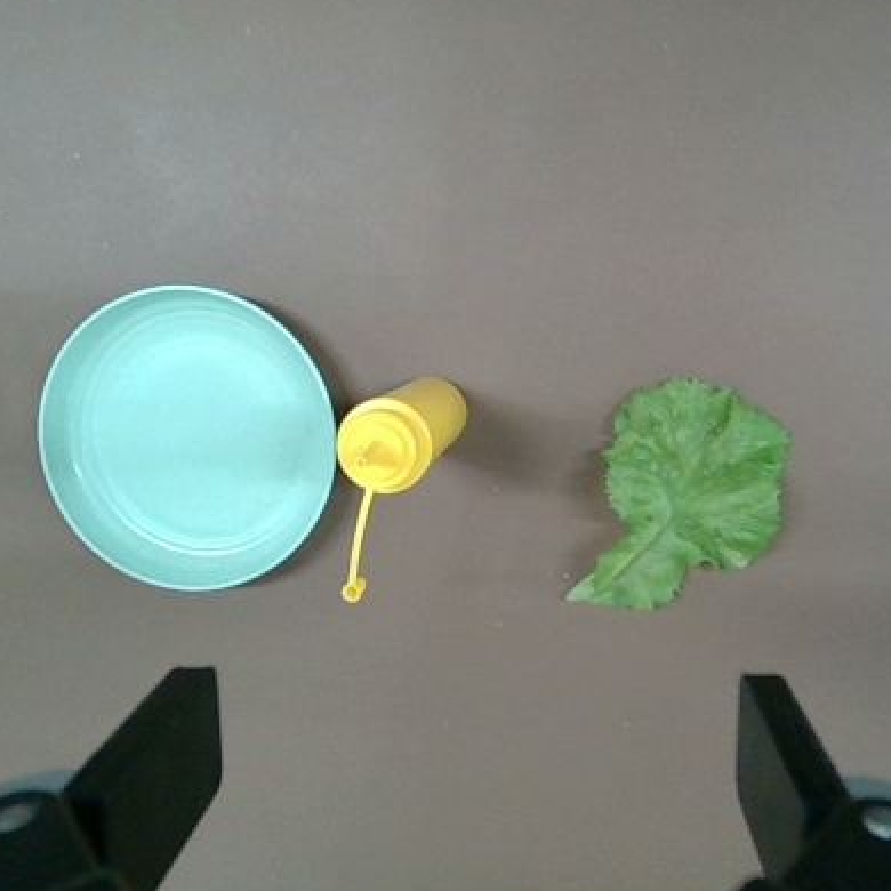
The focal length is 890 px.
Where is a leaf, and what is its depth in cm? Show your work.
Position in the image: (693, 458)
Edges: (662, 605), (719, 388)
Span in the image = sqrt((719 - 662)**2 + (605 - 388)**2) = 224 px
Physical span ~ 14.3 cm
Depth = focal length * physical span / span in the image = 890 * 14.3 / 224 = 56.8 cm
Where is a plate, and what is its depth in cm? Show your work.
Position in the image: (186, 426)
Edges: (187, 286), (187, 588)
Span in the image = 588 - 286 = 302 px
Physical span ~ 19.6 cm
Depth = focal length * physical span / span in the image = 890 * 19.6 / 302 = 57.8 cm
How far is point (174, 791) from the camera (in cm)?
13.2
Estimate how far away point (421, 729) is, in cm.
59.7
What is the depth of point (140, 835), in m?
0.121
